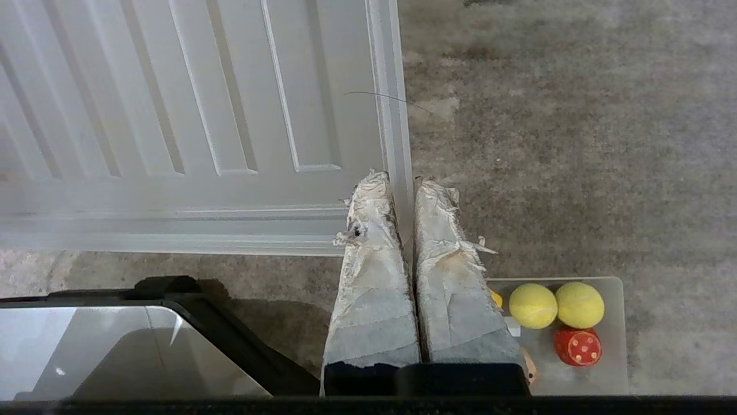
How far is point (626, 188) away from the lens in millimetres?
597

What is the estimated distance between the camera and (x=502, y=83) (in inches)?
24.38

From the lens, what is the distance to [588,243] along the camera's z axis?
0.595 metres

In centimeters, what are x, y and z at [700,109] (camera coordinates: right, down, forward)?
(54.0, -16.7, 59.9)

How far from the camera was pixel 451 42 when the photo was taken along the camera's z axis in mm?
629

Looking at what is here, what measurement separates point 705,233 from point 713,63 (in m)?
0.281

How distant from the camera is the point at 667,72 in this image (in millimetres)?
606

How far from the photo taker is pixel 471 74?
2.045 feet

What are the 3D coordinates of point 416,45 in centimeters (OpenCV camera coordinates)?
(8.0, -28.3, 63.2)

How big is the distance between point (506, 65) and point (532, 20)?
3.57 inches

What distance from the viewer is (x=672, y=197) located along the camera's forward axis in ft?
1.945

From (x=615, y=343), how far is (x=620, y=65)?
447 mm

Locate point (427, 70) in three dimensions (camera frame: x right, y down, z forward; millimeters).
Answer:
(98, -238, 628)

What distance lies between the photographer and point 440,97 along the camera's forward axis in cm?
62.4

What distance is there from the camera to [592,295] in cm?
53.3

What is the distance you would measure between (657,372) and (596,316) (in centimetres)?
17.2

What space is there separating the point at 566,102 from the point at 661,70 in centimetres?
16.5

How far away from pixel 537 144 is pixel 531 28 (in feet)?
0.658
